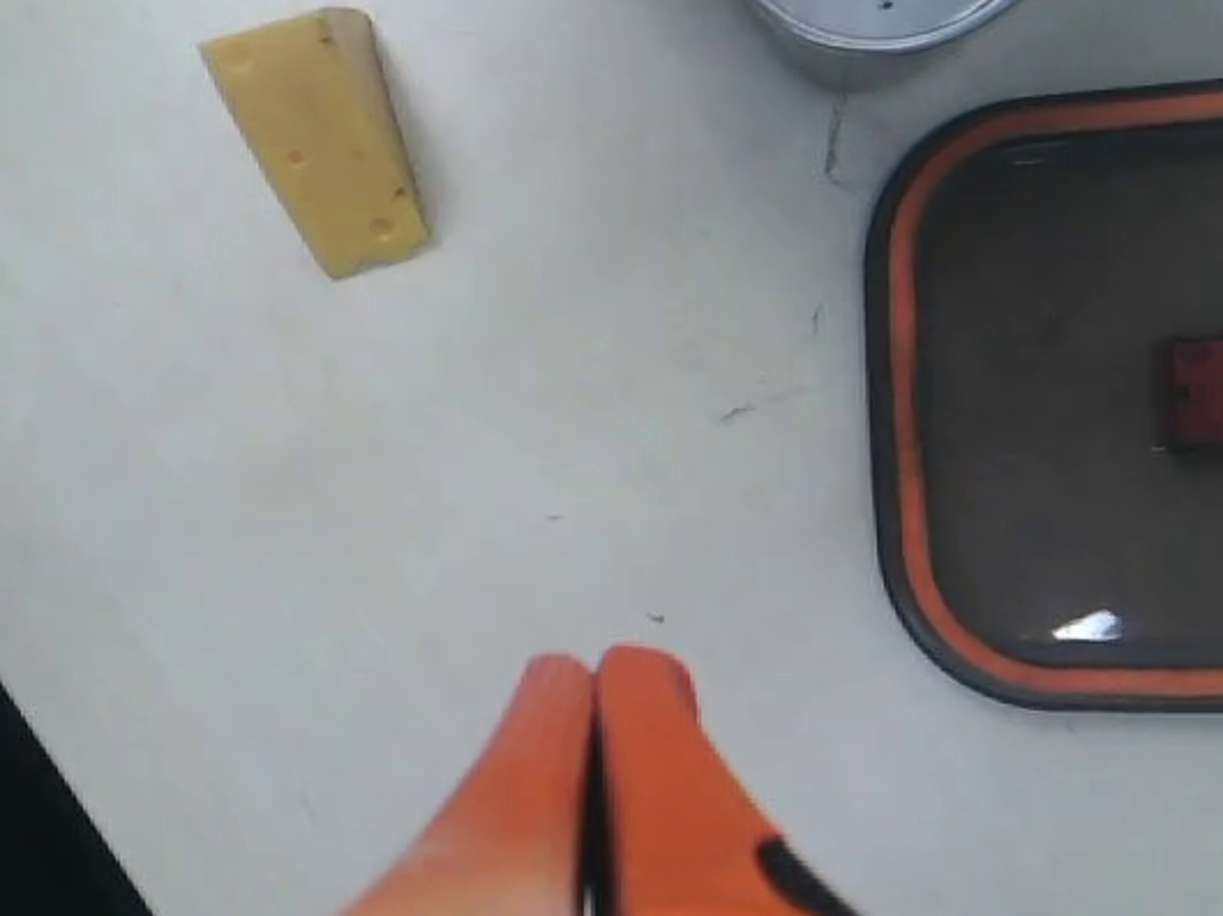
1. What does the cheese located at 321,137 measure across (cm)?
3.9 cm.
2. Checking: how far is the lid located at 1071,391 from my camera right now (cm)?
29.4 cm.
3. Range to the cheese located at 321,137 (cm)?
30.1 cm.
